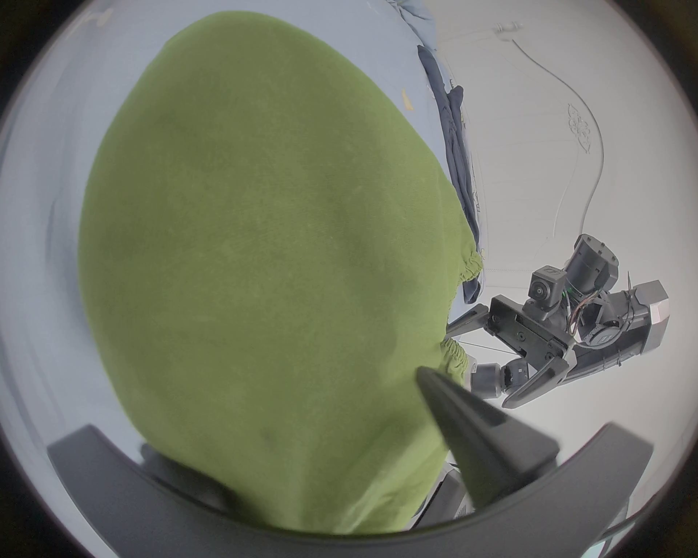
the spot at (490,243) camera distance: 69 cm.
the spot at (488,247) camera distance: 70 cm.
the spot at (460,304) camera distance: 41 cm.
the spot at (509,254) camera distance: 64 cm.
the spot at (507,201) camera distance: 60 cm.
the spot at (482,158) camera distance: 62 cm.
